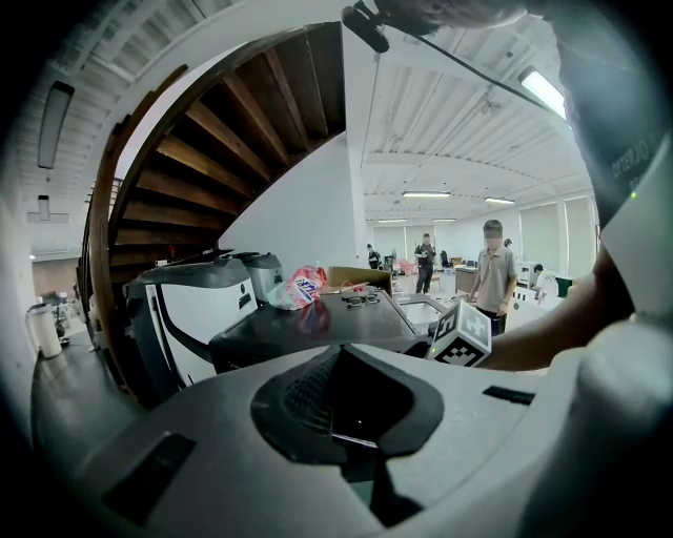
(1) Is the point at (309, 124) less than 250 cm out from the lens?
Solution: Yes
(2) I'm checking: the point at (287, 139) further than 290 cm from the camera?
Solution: No
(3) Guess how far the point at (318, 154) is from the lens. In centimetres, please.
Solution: 159.3 cm
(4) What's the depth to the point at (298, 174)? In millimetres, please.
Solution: 1621 mm
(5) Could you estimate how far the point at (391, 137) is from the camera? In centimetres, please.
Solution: 176.2 cm
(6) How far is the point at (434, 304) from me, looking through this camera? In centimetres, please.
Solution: 128.3 cm
